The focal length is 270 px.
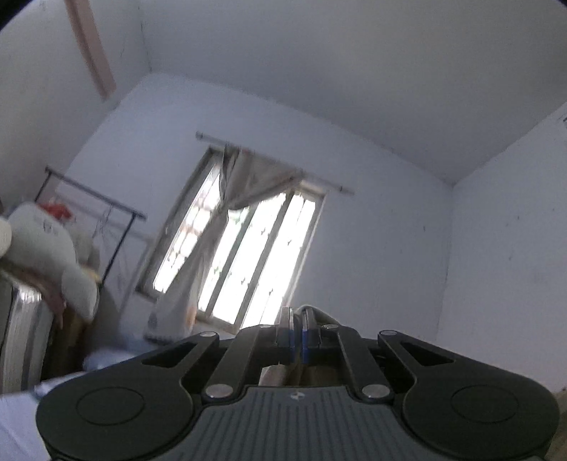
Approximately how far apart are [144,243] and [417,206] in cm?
204.5

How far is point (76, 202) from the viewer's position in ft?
5.030

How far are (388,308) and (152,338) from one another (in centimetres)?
149.1

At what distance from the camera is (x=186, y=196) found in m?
1.760

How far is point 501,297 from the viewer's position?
45.63 inches

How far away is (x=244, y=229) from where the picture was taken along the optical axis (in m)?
1.774

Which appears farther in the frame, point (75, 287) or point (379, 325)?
point (379, 325)

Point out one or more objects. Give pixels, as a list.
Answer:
- cloth [325,317]
- white sheet [18,419]
- bright window [243,255]
- garment [279,375]
- pale plush toy [43,241]
- black clothes rack [119,205]

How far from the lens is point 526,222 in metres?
1.138

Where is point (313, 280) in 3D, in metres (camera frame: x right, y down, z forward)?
(0.187, 0.311, 1.648)

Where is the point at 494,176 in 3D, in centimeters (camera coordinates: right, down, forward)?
(162.5, -45.7, 157.4)

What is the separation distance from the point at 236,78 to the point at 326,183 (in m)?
1.198

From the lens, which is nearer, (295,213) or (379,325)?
(379,325)

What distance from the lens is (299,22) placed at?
4.472 ft

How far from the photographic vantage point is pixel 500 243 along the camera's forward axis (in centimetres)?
133.3

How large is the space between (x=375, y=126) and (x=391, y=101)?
313 millimetres

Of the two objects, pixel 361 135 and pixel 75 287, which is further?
pixel 361 135

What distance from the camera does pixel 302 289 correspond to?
1.617 meters
